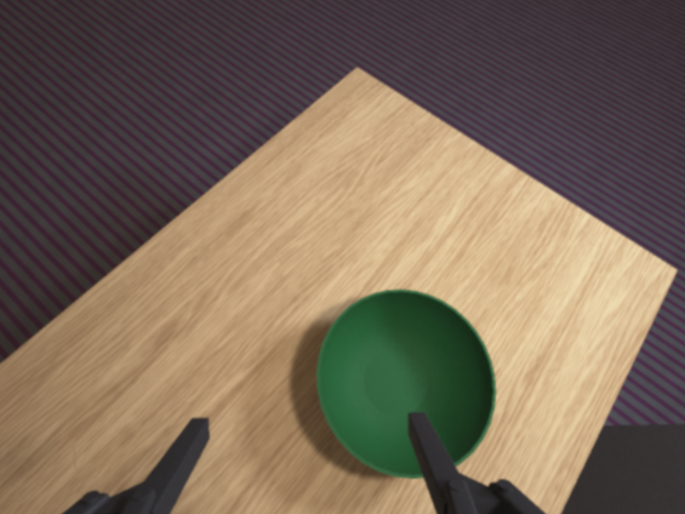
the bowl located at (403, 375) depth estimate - 459 millimetres
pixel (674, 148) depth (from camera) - 1505 millimetres
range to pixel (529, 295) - 513 millimetres
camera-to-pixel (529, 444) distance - 443 millimetres
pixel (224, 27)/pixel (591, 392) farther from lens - pixel (224, 27)
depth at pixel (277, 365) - 458 millimetres
